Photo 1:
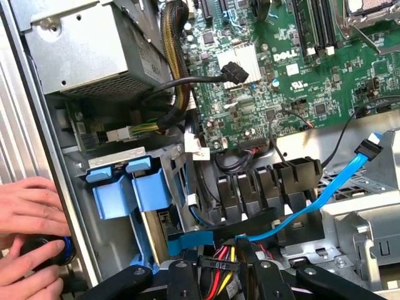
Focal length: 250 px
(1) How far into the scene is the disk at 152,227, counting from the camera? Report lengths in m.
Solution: The disk at 152,227 sits about 0.19 m away.
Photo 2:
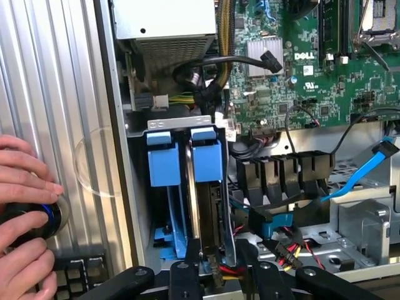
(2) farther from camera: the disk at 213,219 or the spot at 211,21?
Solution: The disk at 213,219.
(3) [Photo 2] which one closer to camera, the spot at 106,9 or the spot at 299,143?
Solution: Looks like the spot at 106,9.
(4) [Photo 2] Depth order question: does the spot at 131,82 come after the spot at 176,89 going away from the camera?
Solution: No
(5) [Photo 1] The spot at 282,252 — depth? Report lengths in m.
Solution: 0.23 m or so.
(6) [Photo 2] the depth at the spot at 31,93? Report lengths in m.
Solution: 0.31 m, roughly.
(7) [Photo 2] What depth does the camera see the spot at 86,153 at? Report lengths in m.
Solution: Approximately 0.32 m.
